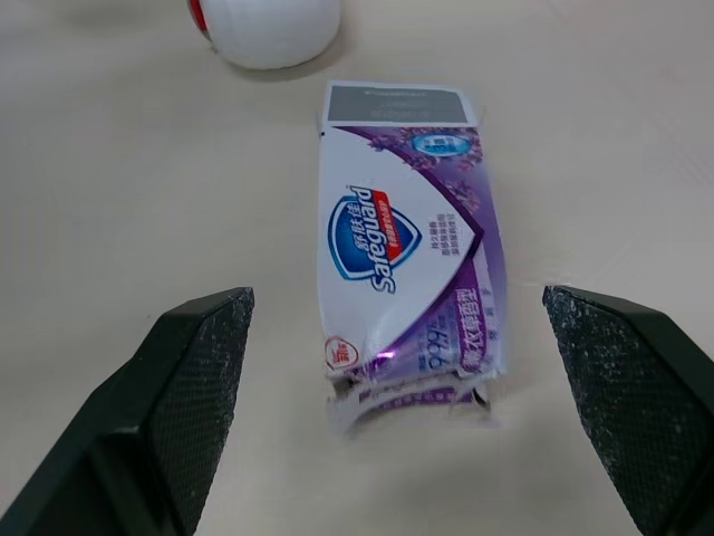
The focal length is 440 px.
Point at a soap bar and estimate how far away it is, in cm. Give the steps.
Pixel: (413, 267)
Edge pixels: (319, 248), (499, 236)
Apparent size = √((499 - 319)² + (248 - 236)²) = 180 px
Physical size ≈ 5.4 cm
Distance from the camera = focal length · physical size / apparent size = 440 · 5.4 / 180 = 13.2 cm
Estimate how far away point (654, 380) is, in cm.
6.6
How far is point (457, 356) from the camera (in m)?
0.113
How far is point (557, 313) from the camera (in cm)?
10.0
